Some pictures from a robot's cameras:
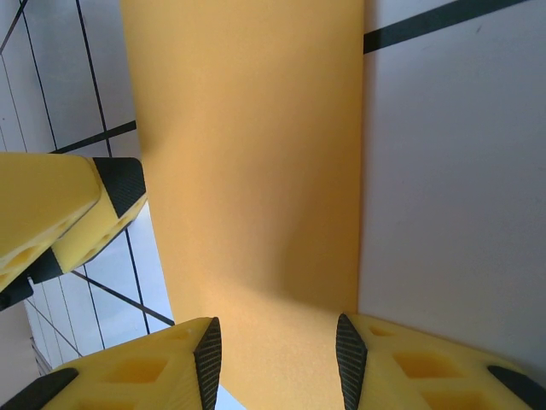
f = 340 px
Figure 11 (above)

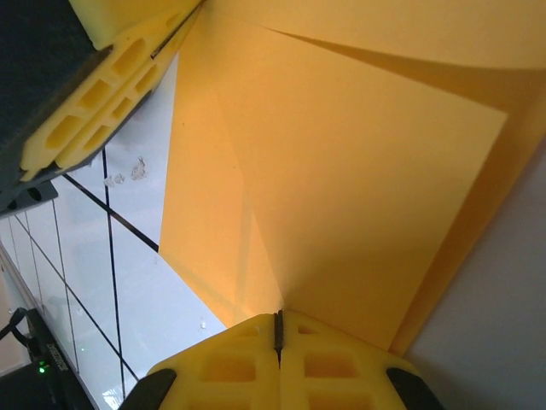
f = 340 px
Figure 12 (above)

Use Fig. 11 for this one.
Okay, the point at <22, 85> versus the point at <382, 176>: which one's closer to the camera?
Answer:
The point at <382, 176>
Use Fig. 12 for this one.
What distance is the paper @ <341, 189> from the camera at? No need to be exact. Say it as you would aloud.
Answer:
Seven centimetres
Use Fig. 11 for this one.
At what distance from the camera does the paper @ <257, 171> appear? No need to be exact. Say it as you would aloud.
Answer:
Ten centimetres
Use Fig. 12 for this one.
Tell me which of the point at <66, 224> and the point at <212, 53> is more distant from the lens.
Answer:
The point at <66, 224>
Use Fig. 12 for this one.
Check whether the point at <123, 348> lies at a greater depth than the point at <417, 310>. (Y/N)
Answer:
Y
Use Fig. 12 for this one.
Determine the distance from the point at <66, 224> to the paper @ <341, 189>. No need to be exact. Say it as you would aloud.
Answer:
Twenty-two centimetres
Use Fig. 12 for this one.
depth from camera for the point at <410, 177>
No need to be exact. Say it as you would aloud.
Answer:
Six centimetres
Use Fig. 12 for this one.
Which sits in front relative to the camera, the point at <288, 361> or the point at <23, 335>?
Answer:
The point at <288, 361>
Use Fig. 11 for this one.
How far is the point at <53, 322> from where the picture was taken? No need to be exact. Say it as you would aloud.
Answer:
Forty-two centimetres
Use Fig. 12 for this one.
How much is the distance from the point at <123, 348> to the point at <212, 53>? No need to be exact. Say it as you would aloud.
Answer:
Eighteen centimetres
